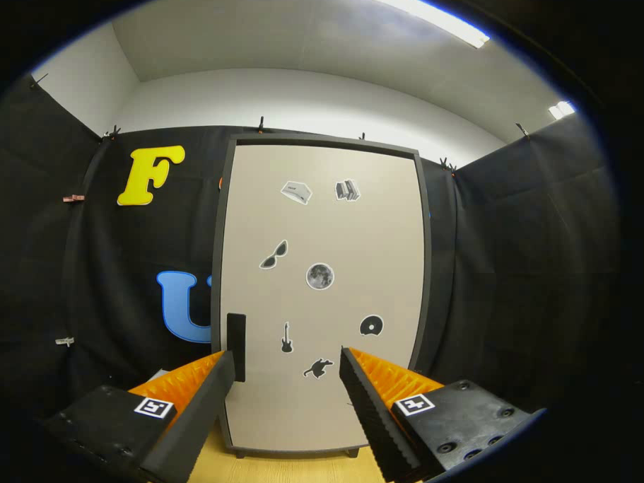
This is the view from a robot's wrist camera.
In camera coordinates, the closed cabinet door at pixel (323, 293) has a depth of 33.8 cm.
The camera depth at point (418, 223) is 37.2 cm.
Point (387, 283) lies at roughly 35.3 cm from the camera.
In camera coordinates, point (213, 221) has a depth of 73.2 cm.
Between the closed cabinet door at pixel (323, 293) and point (229, 346), the distance is 17.4 cm.
Straight-line distance, point (266, 112) to point (418, 223): 96.0 cm.
